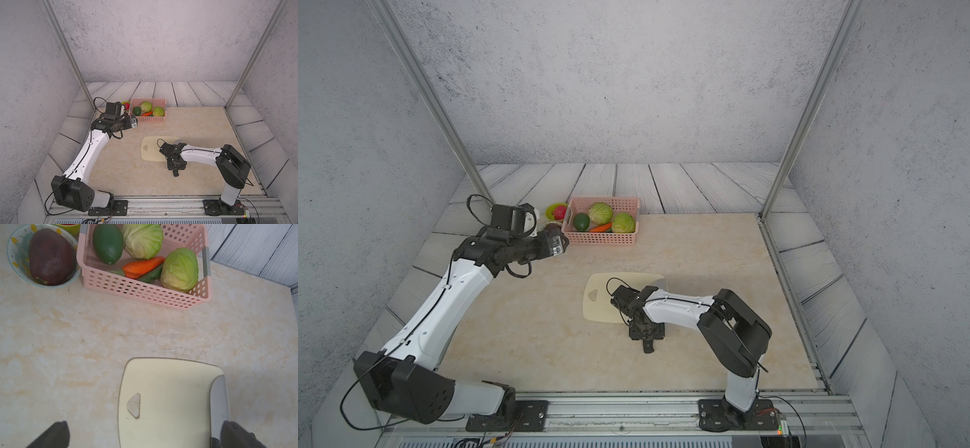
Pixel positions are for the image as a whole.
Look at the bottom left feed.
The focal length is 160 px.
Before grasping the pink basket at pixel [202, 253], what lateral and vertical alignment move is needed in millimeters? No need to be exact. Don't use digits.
Right by one hundred sixty-nine millimetres / up by fifty-seven millimetres

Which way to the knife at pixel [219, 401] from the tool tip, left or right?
Right

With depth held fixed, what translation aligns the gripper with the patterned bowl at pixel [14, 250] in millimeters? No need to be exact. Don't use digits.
Left by two hundred ten millimetres / up by seventy-two millimetres

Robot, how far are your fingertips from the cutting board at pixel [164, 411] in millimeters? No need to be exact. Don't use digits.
Two hundred ninety-seven millimetres

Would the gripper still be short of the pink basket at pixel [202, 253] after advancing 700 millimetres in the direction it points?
Nope

